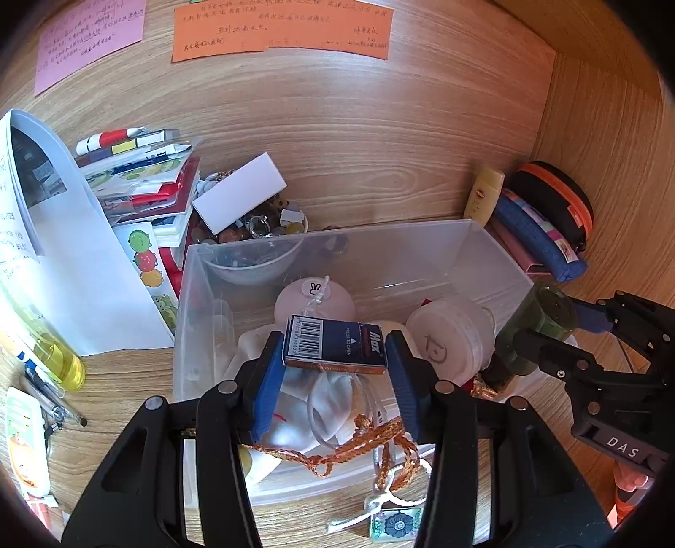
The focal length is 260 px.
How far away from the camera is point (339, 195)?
297 mm

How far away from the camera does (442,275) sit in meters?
0.274

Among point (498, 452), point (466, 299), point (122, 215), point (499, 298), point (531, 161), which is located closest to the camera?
point (498, 452)

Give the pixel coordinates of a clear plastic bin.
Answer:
(185, 303)

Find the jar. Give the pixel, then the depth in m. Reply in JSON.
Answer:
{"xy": [544, 324], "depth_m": 0.109}

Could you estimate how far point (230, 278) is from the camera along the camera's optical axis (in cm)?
19.5

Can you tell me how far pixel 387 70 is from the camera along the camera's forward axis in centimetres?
20.6

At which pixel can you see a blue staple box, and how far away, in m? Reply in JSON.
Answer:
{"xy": [335, 343], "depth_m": 0.118}

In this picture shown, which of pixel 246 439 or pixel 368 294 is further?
pixel 368 294

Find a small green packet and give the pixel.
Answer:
(394,520)

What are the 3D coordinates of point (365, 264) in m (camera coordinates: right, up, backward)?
(0.024, 0.008, -0.227)

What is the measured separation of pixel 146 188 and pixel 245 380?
0.392 ft

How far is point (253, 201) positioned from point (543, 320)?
21.3cm

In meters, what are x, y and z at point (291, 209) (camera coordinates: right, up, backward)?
(-0.044, 0.061, -0.238)

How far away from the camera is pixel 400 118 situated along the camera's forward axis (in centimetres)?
25.1

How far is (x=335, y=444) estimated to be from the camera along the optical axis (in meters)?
0.092

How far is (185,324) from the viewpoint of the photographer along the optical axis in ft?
0.394

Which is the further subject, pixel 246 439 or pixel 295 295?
pixel 295 295

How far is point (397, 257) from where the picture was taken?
0.762 feet

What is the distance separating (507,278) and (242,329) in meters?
0.236

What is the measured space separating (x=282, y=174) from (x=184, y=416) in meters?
0.244
